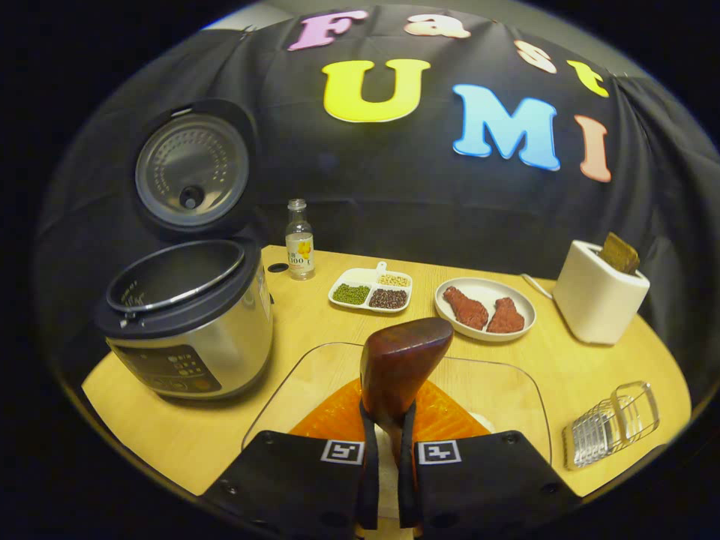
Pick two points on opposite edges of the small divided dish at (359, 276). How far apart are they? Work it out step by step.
Physical span ≈ 16.6 cm
Opposite edges: (336, 280), (411, 291)
Span in pixels = √((411 − 336)² + (291 − 280)²) = 76 px
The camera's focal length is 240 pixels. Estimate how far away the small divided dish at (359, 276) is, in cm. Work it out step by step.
Depth = focal length × physical span / span in pixels = 240 × 16.6 / 76 = 52.4 cm
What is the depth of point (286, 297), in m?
0.46
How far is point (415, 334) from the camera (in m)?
0.08
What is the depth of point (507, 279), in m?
0.60
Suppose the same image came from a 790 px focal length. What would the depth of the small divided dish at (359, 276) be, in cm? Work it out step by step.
Depth = focal length × physical span / span in pixels = 790 × 16.6 / 76 = 172.6 cm
